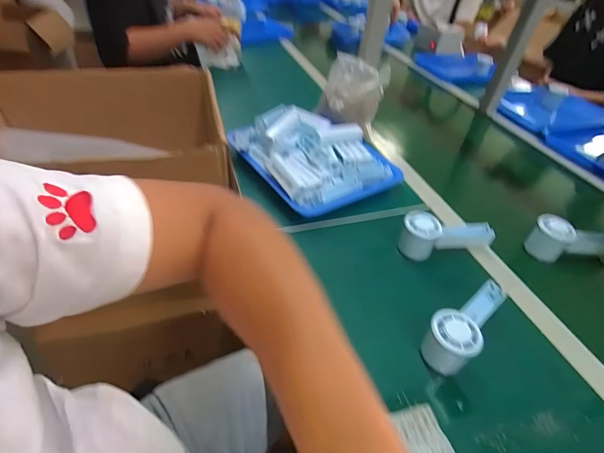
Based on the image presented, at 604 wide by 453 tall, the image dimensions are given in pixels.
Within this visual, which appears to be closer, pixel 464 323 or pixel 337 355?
pixel 337 355

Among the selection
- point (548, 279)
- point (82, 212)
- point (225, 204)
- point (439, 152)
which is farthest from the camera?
point (439, 152)

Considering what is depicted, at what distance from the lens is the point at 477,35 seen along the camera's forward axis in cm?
159.6

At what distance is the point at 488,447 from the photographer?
1.215 ft

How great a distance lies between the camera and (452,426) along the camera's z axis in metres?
0.385

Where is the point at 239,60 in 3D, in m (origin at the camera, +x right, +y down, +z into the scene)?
(-0.222, -0.586, 1.226)

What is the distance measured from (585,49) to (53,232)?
1950 mm

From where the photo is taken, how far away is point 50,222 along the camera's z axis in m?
0.193

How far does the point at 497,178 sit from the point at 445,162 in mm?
283

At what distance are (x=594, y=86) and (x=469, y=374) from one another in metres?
1.614

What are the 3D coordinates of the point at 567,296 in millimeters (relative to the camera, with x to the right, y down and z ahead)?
(887, 233, 1158)

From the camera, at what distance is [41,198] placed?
0.194 m

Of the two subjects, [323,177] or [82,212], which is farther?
[323,177]

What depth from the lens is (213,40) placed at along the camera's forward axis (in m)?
1.169

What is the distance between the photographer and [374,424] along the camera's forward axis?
18.4 centimetres

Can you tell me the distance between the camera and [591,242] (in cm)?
58.5

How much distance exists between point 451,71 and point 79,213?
1.579 meters

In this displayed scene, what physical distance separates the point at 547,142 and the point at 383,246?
2.285 ft

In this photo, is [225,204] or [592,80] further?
[592,80]

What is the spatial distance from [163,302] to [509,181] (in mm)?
1670

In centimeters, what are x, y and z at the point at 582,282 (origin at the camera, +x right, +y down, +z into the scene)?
(90.6, 17.9, 112.1)

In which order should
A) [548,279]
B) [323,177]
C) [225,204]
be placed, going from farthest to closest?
[548,279] > [323,177] > [225,204]

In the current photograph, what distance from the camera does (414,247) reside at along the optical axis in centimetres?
56.5
